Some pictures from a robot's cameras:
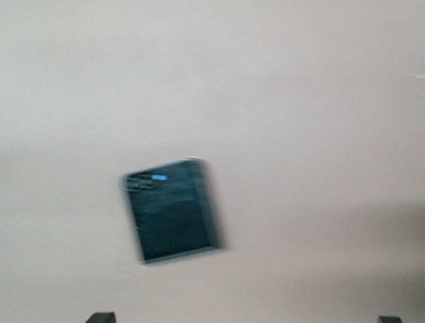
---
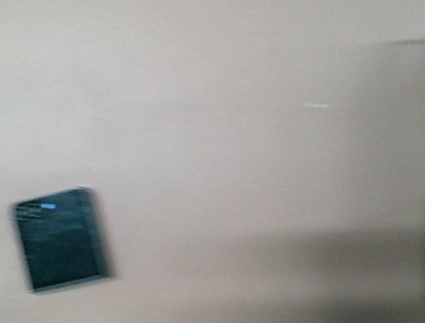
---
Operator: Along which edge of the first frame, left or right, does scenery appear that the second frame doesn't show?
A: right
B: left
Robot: B
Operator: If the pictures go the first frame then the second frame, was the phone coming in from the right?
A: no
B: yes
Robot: B
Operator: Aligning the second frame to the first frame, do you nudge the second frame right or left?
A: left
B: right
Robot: B
